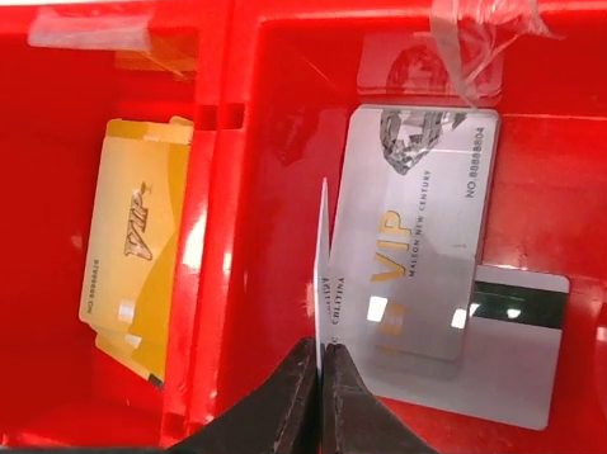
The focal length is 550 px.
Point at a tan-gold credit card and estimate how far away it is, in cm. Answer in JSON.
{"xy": [126, 296], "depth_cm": 24.1}
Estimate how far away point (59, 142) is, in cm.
22.9
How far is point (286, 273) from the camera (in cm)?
18.4
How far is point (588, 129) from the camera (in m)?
0.185
